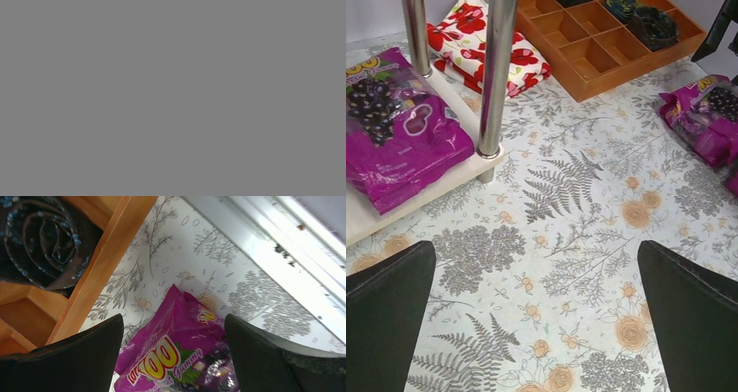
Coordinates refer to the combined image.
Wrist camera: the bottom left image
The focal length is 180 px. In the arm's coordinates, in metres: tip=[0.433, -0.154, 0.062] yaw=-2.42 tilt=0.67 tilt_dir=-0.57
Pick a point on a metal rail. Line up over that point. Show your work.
Metal rail: at (285, 249)
Where the gripper would land: (176, 313)
Gap right in the image ≈ 0.098 m
Gap up in the image ≈ 0.056 m
Image right, in the arm's axes = (cos(yaw), sin(yaw)) = (cos(-2.42), sin(-2.42)) = (-0.751, -0.661)
Image up, in the arm's axes = (-sin(yaw), cos(yaw)) = (0.661, -0.751)
Move = gap right × image right + gap up × image up = 0.098 × (-0.751, -0.661) + 0.056 × (0.661, -0.751) = (-0.037, -0.107) m
Goal = tip + move = (0.433, -0.154) + (-0.037, -0.107) = (0.396, -0.261) m
Length of the move = √((-0.037)² + (-0.107)²) = 0.113 m
Lined up before the move (within 0.02 m)? 0.113 ≥ 0.02, so no
